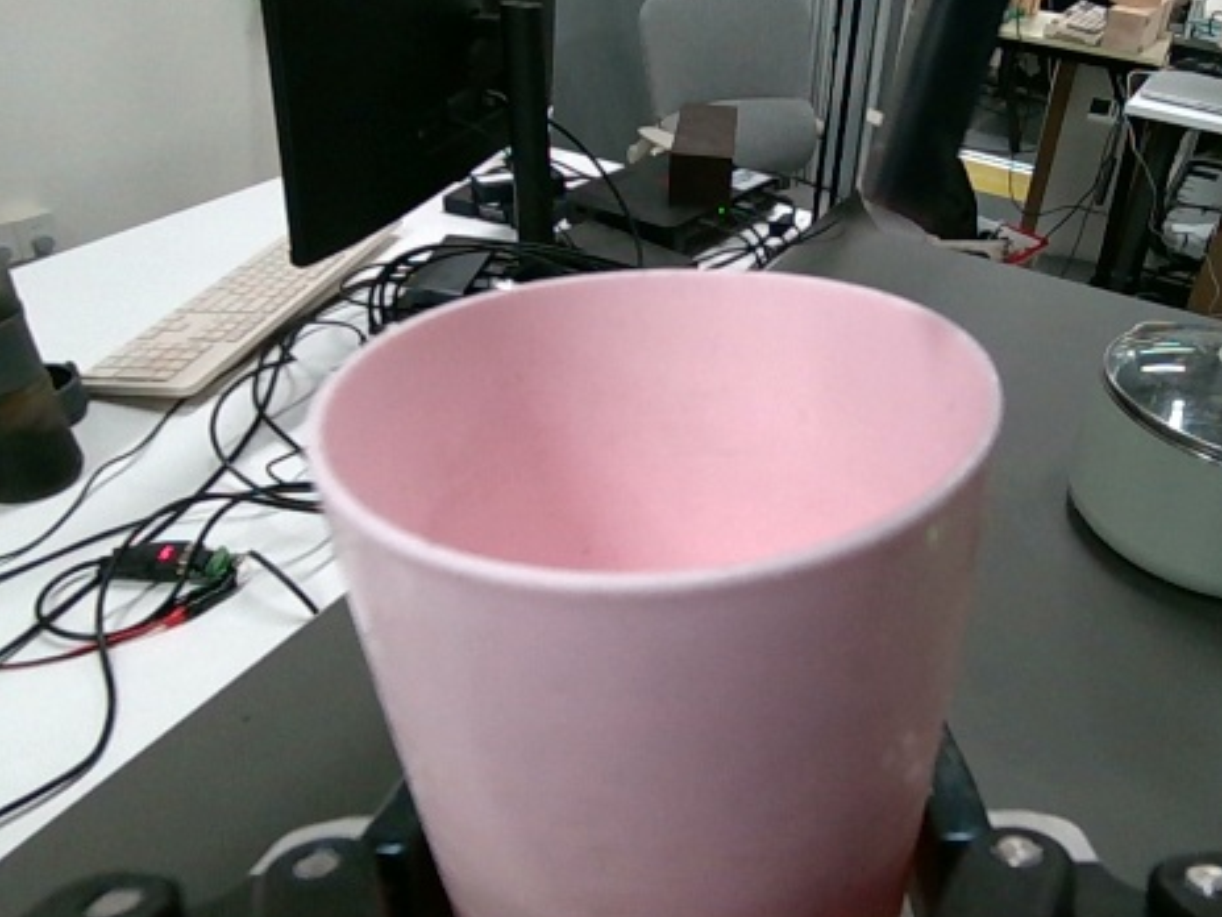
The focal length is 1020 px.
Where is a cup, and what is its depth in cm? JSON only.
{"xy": [654, 515], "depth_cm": 14.6}
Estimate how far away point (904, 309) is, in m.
0.123
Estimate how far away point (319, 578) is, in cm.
76.9
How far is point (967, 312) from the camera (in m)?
1.232
